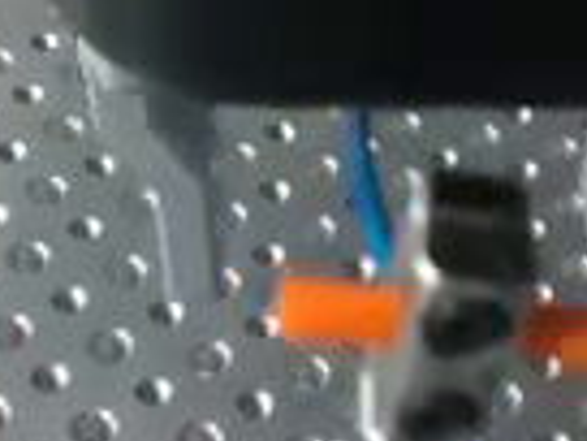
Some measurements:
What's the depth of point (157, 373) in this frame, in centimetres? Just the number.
25.8
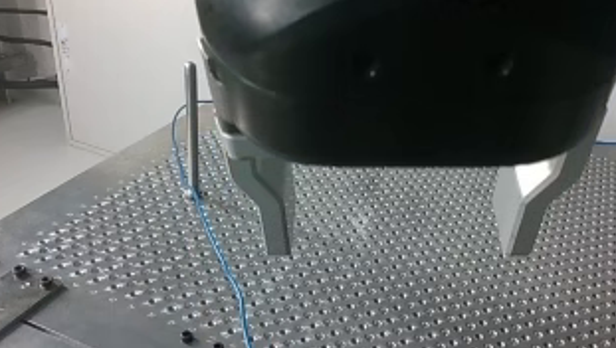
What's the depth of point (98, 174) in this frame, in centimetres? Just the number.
72.3
